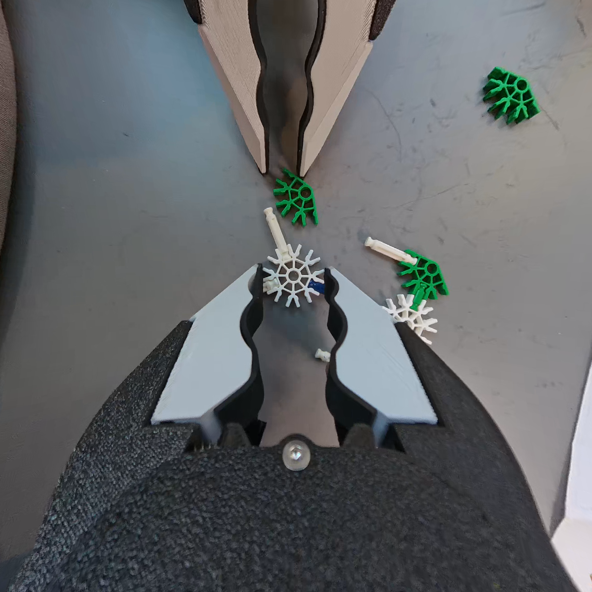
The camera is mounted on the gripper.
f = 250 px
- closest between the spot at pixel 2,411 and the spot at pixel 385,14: The spot at pixel 385,14
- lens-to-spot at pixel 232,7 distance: 9.1 cm
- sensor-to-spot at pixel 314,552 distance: 4.0 cm
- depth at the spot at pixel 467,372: 16.0 cm
